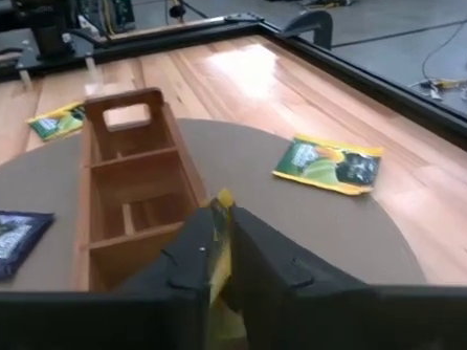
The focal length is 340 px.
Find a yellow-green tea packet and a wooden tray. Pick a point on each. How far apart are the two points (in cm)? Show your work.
Yellow-green tea packet: pixel (62, 121), depth ≈ 40.8 cm
Wooden tray: pixel (141, 186), depth ≈ 25.9 cm
Difference in the image plane ≈ 13.6 cm
Depth difference = 40.8 − 25.9 = 14.9 cm
Straight-line distance = √(difference in the image plane² + depth difference²) = √(13.6² + 14.9²) = 20.2 cm
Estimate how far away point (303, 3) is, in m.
4.071
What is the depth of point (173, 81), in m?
0.486
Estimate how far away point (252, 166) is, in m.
0.303
